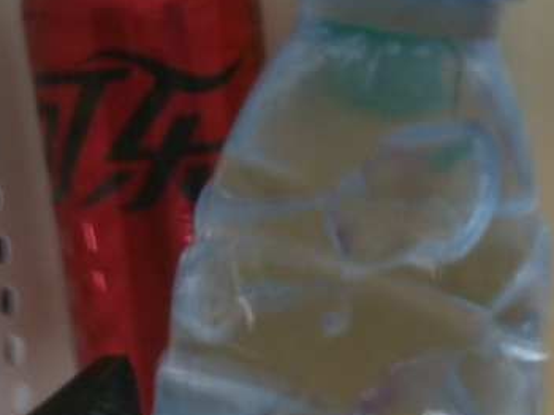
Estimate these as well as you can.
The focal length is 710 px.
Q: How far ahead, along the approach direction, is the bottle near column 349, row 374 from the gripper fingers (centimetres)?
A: 6.1 centimetres.
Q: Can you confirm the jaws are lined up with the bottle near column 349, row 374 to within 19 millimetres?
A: No.
